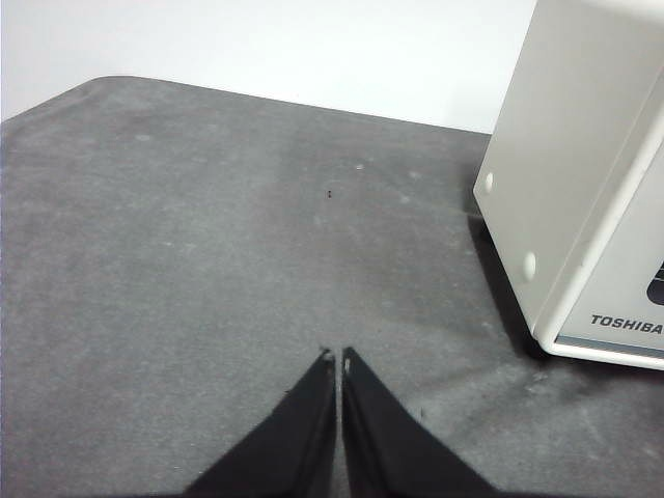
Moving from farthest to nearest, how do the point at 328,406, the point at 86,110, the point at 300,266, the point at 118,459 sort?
the point at 86,110 > the point at 300,266 > the point at 118,459 > the point at 328,406

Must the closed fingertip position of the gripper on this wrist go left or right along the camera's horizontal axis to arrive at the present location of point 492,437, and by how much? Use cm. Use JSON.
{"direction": "right", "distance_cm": 8.0}

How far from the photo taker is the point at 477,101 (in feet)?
2.240

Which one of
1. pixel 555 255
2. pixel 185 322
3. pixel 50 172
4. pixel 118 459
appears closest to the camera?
pixel 118 459

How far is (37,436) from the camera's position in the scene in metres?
0.216

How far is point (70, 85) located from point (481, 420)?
2.381ft

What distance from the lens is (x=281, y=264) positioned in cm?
35.5

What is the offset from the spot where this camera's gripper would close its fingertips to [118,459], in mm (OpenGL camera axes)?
(-100, -65, -90)

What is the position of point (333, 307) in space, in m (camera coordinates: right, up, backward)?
(-0.004, -0.040, -0.321)

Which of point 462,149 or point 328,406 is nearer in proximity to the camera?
point 328,406

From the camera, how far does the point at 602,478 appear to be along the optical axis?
0.239 metres

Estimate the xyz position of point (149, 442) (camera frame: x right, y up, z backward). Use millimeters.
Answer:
(-89, -90, -221)

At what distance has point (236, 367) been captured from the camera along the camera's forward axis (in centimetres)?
26.6

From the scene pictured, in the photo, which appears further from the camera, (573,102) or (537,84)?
(537,84)

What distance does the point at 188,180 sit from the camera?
1.467ft

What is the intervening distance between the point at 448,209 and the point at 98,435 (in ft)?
1.182

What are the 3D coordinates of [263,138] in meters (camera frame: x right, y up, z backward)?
(-0.092, 0.133, -0.563)

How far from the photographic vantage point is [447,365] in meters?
0.290

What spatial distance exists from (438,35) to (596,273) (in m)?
0.496

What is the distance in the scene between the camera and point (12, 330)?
267 millimetres

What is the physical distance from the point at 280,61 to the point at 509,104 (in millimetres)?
393

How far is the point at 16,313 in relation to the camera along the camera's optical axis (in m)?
0.277

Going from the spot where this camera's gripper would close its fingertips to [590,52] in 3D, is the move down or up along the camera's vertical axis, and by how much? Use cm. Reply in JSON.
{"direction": "up", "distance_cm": 13.7}

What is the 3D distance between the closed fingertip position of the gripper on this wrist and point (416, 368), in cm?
17.4

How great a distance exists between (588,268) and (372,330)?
132 mm

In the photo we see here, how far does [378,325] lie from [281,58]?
486 millimetres

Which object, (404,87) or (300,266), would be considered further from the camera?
(404,87)
